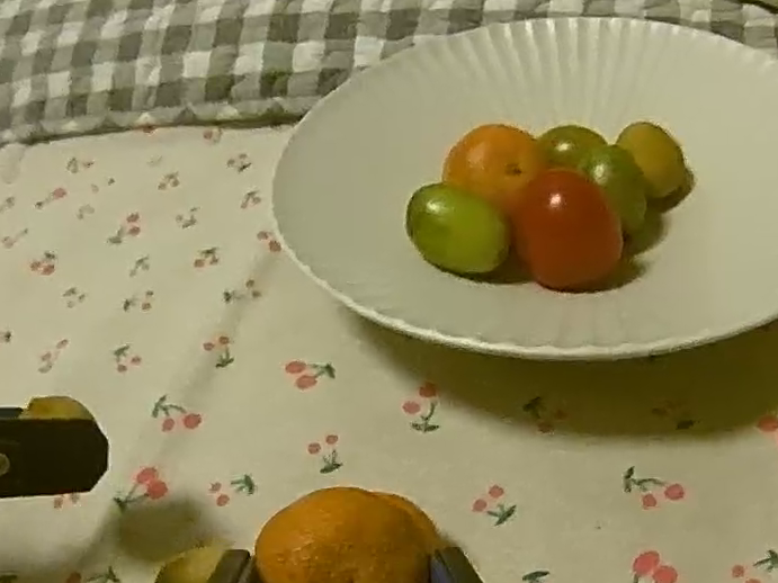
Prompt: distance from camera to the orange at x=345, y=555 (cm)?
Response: 13.2 centimeters.

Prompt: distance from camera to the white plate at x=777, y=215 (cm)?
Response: 25.7 centimeters.

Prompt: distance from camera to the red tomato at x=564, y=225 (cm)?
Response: 25.4 centimeters.

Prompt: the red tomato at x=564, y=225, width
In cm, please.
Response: 3.3 centimeters, roughly.

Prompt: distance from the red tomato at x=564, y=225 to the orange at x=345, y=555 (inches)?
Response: I get 6.2 inches.

